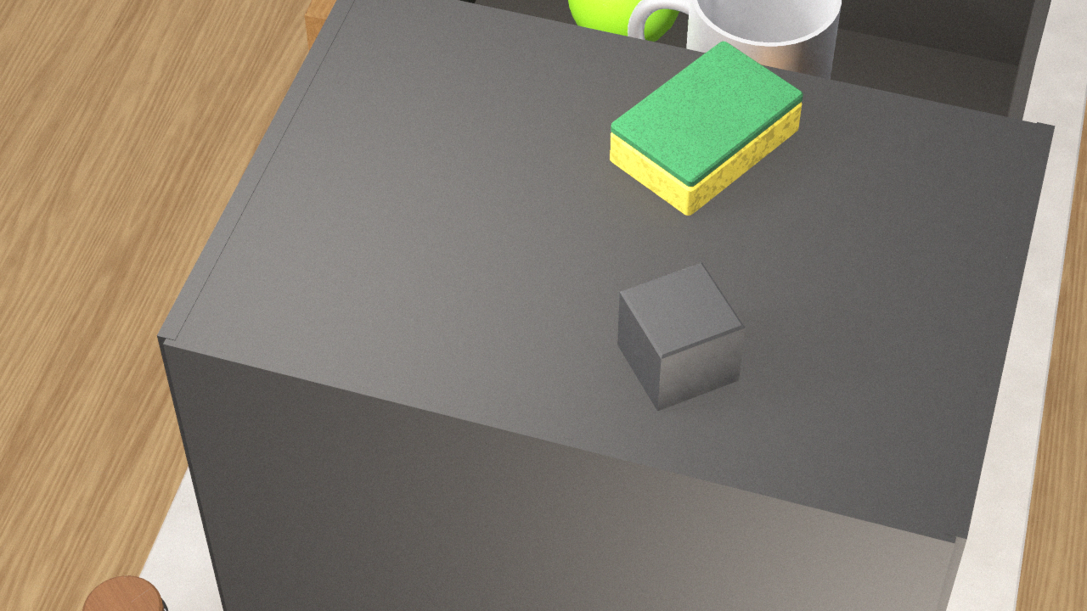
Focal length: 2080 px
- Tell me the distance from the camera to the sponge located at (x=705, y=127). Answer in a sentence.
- I'd estimate 105.6 cm.
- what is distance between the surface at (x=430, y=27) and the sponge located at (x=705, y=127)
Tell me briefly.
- Somewhere around 18.0 cm.
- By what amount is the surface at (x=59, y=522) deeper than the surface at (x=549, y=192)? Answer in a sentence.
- It's 166.0 cm farther away.
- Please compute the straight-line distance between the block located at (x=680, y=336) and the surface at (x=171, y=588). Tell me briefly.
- Best guess: 74.2 cm.
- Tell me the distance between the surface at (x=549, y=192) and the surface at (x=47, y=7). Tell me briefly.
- Roughly 244.1 cm in a straight line.
